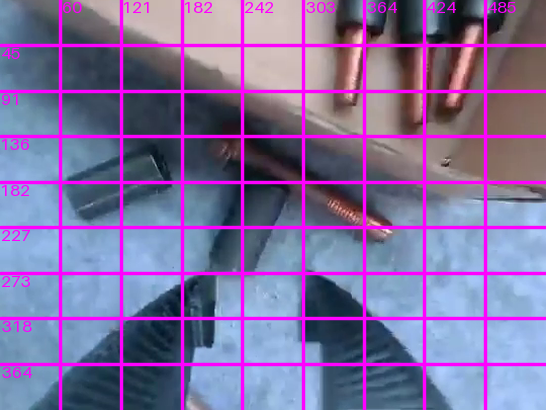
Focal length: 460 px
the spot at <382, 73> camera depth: 6.9 inches
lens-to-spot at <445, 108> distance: 6.7 inches
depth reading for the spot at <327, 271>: 7.1 inches
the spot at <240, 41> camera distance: 7.1 inches
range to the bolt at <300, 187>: 6.9 inches
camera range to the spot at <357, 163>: 7.0 inches
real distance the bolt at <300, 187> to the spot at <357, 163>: 1.0 inches
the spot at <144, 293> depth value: 7.3 inches
